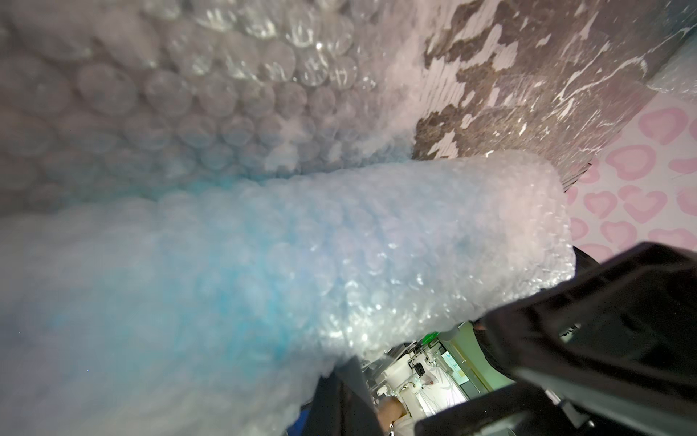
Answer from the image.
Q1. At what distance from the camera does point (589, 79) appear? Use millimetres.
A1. About 209 millimetres from the camera.

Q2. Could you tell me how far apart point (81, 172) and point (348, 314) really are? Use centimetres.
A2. Around 7.9 centimetres.

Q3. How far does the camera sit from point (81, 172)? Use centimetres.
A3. Looks like 6.1 centimetres.

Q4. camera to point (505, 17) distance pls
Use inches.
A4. That's 4.2 inches.

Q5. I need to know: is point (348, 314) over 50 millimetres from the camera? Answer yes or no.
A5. Yes

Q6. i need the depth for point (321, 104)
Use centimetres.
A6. 8.5 centimetres or so.

